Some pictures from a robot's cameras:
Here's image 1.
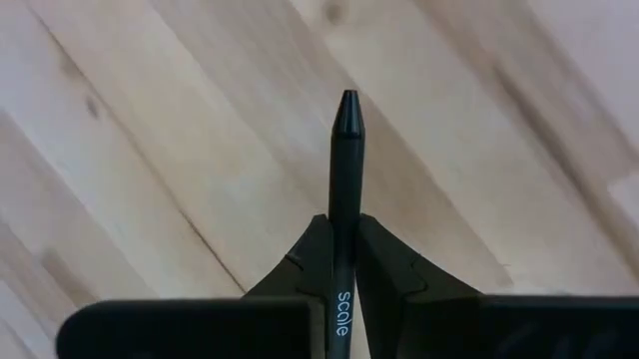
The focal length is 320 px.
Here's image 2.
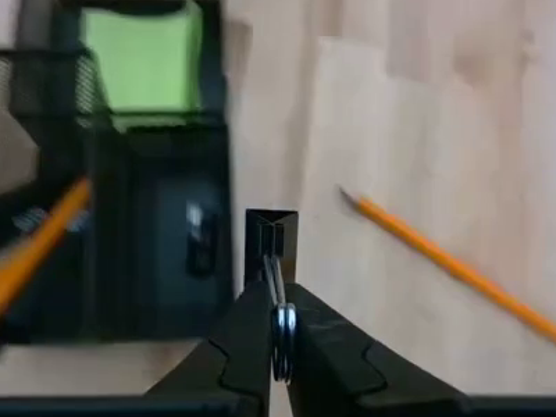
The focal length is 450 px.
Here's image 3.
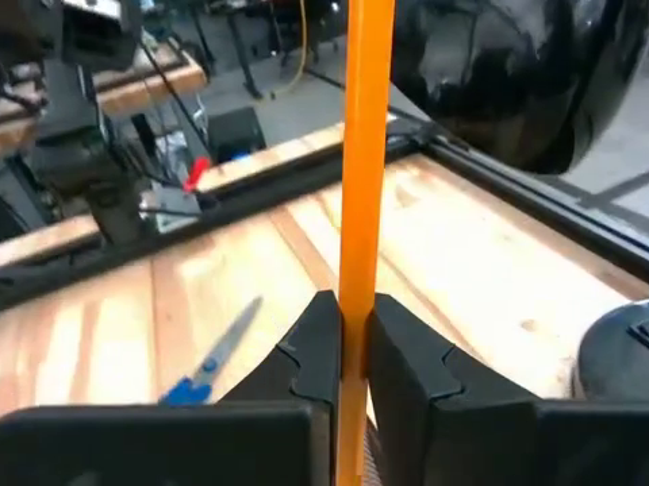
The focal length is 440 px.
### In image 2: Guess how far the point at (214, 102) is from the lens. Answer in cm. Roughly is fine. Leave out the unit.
26

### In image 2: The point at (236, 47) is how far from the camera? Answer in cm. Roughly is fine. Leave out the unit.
28

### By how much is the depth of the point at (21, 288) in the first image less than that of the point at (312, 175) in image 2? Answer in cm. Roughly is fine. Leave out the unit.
9

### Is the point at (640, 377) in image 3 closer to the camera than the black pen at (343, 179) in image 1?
No.

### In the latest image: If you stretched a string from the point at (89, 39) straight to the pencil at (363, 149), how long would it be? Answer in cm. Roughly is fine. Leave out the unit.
24

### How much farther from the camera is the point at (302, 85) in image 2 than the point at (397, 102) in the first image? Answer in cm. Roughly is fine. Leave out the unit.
16

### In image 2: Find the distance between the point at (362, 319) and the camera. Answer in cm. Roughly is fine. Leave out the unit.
24

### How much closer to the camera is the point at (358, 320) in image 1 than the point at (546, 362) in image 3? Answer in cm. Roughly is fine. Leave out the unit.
14

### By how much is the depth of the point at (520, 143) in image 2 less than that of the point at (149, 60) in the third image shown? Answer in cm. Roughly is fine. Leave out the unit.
120

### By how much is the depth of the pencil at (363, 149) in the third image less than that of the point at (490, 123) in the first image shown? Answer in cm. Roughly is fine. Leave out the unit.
3

